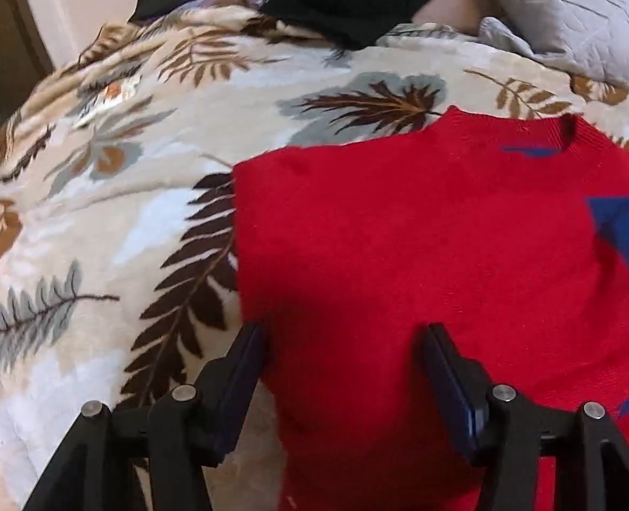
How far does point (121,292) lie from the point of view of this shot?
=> 163 millimetres.
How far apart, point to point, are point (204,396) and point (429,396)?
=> 71 millimetres.
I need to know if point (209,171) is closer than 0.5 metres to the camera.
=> Yes.
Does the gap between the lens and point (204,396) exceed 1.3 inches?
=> Yes.
